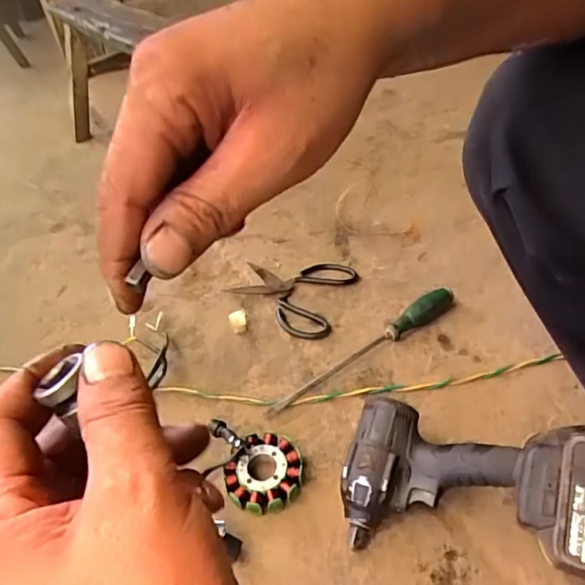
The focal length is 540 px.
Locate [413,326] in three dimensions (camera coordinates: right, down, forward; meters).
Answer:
(0.165, 0.047, 0.736)

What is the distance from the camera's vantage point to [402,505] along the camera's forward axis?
1.721 feet

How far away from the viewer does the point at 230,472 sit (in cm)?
59.0

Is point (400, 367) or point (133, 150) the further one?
point (400, 367)

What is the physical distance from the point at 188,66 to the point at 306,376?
55.1cm

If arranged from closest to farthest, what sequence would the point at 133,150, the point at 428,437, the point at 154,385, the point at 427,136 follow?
1. the point at 133,150
2. the point at 428,437
3. the point at 154,385
4. the point at 427,136

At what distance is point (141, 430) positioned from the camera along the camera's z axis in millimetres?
170

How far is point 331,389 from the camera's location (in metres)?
0.677

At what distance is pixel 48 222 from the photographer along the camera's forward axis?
1.031 m

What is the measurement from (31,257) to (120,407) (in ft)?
2.865

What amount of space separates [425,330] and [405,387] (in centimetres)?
10.7

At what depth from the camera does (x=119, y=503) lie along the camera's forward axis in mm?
147

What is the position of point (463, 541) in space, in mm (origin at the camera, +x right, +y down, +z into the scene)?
(169, 246, 531)

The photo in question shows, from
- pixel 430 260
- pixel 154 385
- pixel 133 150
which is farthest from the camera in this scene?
pixel 430 260

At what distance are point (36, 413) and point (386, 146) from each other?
1006mm

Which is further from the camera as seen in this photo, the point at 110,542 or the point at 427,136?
the point at 427,136

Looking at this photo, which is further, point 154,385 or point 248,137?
point 154,385

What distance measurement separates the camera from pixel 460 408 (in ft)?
2.092

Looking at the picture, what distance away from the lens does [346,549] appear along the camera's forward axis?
0.533m

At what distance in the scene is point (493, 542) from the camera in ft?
1.729

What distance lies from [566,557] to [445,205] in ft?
2.072

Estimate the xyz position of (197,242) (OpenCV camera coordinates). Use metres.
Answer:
(-0.036, -0.019, 0.203)

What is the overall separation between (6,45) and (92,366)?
5.945 ft
